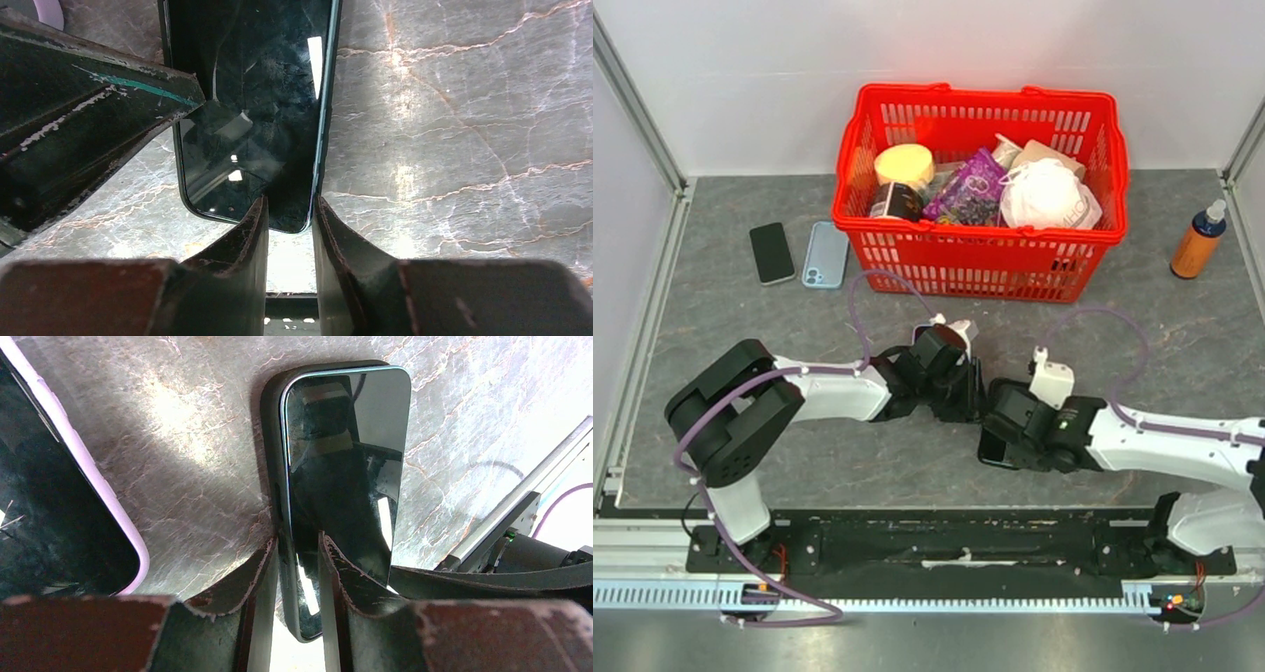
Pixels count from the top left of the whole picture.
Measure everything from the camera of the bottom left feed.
is it lined up with the black phone near (349, 455) within 2 cm or not -> No
How far does the lilac-cased phone near (70, 525) sit from the gripper fingertips? -> Around 9 cm, I'd say.
If the end effector travels 1.6 cm straight along where it's pointed, does it stop short of the black phone near (349, 455)? -> Yes
How far forward of the tool tip is the dark phone case near (271, 462), along the tool axis? -> It's 2 cm.
Tell me which way, left or right, the TCP should go for the dark phone case near (271, 462). -> Hmm, left.
